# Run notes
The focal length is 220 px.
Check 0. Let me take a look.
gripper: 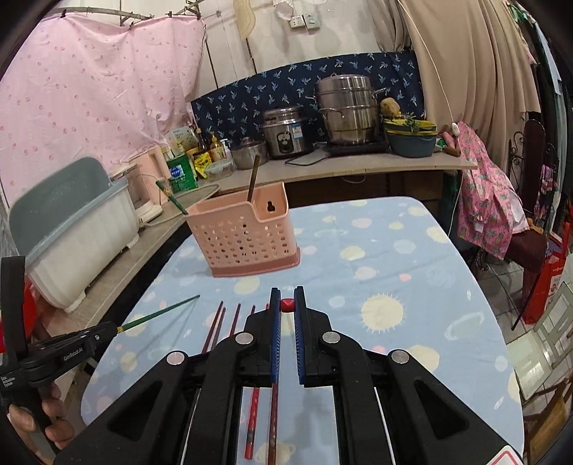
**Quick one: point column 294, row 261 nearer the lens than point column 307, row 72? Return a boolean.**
true

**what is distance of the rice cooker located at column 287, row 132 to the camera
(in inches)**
about 38.3 inches

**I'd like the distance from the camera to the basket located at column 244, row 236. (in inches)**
about 14.9 inches

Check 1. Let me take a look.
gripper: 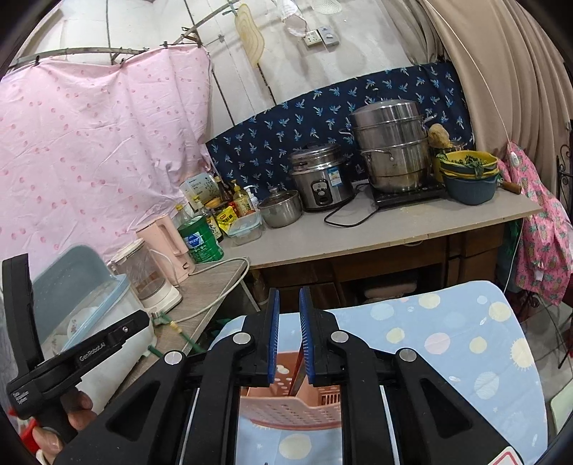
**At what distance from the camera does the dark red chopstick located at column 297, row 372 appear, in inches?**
about 8.8 inches

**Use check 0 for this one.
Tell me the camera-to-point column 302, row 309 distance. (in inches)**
about 3.8 inches

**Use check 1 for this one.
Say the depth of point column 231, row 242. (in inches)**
about 38.9 inches

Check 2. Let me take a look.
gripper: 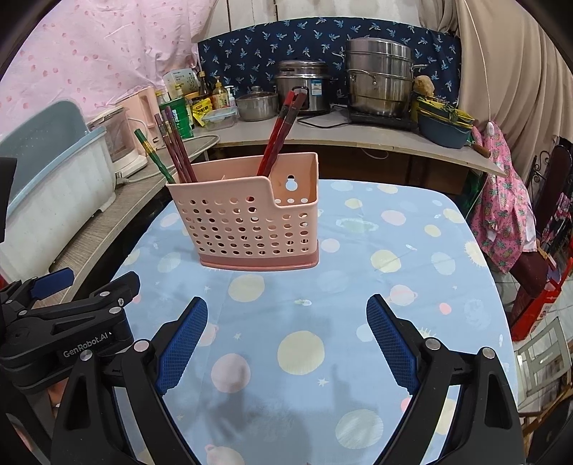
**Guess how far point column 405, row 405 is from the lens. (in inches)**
about 6.3 inches

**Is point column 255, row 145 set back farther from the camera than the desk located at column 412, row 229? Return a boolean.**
true

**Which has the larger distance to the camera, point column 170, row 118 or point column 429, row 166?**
point column 429, row 166

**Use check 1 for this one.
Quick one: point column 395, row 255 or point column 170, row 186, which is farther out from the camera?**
point column 170, row 186

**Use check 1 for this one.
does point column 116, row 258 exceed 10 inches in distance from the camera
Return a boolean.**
true

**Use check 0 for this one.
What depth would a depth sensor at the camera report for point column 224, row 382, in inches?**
about 2.0 inches

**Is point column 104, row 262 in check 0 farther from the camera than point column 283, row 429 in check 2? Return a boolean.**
true

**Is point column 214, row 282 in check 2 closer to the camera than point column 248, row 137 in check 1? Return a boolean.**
true

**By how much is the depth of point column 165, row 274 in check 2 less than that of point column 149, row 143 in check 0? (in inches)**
22.4 inches

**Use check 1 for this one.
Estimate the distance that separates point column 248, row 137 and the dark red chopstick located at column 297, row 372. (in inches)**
about 45.4 inches

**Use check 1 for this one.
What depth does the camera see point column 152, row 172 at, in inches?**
about 32.8 inches

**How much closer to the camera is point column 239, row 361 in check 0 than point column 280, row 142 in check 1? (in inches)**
39.9 inches

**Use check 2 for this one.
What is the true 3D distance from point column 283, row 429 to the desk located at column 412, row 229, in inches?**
about 14.1 inches

